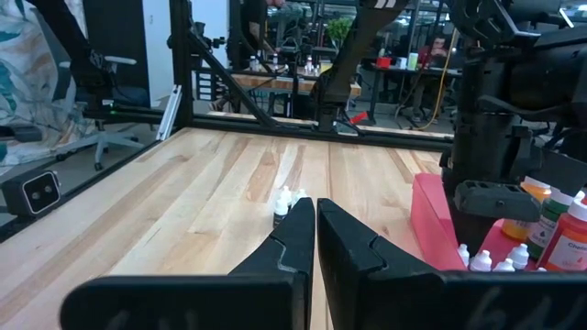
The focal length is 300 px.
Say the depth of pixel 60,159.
235.8 centimetres
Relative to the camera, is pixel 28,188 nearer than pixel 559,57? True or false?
false
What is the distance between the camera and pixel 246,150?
65.1 centimetres
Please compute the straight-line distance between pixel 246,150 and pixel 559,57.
52.7 centimetres
